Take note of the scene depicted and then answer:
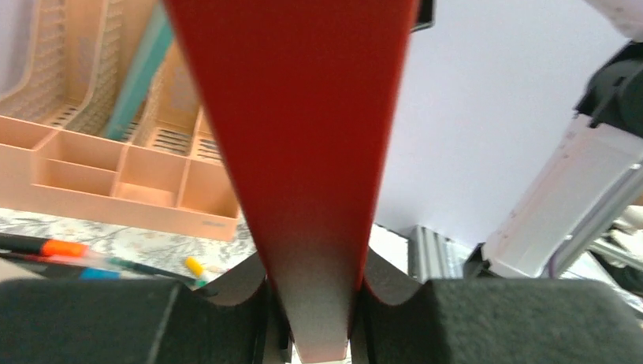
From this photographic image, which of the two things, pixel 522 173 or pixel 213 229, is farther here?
pixel 522 173

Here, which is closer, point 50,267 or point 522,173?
point 50,267

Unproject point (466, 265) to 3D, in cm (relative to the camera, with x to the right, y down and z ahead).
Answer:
(19.4, 11.3, 45.0)

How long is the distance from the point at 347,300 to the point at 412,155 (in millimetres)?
664

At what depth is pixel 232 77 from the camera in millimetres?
38

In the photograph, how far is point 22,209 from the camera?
0.414 metres

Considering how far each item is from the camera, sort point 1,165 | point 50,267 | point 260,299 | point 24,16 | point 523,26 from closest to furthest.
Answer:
point 260,299
point 50,267
point 1,165
point 24,16
point 523,26

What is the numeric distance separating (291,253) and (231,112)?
1.41 inches

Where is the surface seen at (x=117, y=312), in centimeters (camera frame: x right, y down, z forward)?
(-1.9, 1.2, 3.2)

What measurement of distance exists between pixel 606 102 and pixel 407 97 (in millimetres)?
394

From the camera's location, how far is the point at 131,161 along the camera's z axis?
0.469 metres

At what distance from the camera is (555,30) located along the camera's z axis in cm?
59.2

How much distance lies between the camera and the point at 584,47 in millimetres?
593

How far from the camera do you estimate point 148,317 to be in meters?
0.032

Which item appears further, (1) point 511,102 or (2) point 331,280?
(1) point 511,102

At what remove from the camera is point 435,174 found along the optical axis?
2.387ft

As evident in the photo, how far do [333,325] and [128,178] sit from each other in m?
0.473

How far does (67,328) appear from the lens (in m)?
0.031

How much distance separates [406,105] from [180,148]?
1.507 feet

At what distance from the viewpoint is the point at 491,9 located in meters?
0.600

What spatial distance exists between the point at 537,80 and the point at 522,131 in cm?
9.9

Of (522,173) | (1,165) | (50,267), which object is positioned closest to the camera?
(50,267)

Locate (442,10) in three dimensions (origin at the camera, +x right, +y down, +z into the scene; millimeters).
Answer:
(221, -312, 613)
